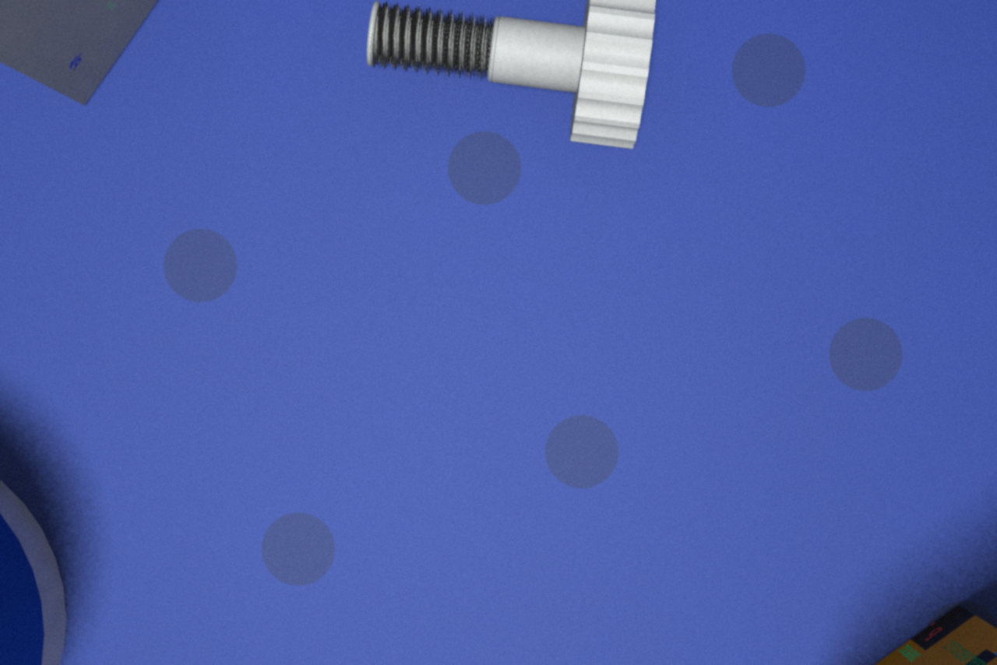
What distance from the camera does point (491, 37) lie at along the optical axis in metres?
0.285

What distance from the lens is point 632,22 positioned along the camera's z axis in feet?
0.909

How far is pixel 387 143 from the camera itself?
0.304 meters

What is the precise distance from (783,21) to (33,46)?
0.442ft

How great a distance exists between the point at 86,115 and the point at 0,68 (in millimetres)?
18

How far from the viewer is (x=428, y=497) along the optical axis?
0.305 m

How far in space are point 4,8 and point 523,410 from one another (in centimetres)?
11.8

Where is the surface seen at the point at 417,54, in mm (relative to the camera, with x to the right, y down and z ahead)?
(-14, -48, 286)

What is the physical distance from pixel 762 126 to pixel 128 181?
118 mm

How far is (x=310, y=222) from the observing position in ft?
0.999

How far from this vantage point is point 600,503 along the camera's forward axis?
0.305 m

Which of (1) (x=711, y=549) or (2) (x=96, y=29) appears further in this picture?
(1) (x=711, y=549)

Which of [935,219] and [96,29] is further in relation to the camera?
[935,219]

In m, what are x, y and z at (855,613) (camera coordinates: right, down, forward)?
(0.066, 0.052, 0.305)

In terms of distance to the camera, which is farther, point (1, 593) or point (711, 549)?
point (711, 549)

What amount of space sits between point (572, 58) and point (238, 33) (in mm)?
65

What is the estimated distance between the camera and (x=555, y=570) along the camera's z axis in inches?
12.01

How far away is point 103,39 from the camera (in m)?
0.290

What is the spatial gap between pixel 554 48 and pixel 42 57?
0.281 ft

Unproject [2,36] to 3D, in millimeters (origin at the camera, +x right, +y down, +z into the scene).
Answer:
(-75, -44, 247)

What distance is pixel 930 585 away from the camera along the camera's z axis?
30.5cm
